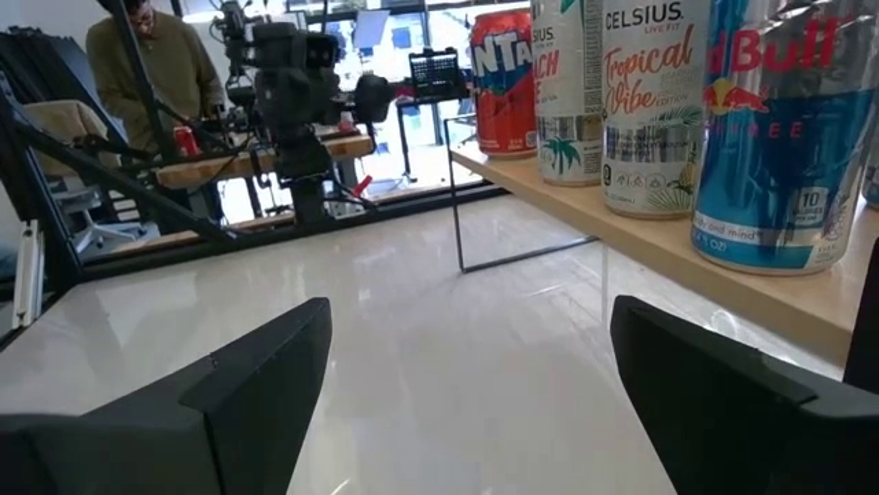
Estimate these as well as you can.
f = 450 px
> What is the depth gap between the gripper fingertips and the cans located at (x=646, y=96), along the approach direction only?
13.7 cm.
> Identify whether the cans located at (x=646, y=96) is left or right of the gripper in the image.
Right.
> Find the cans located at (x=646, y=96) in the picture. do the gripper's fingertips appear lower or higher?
Lower.
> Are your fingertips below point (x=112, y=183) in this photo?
Yes.
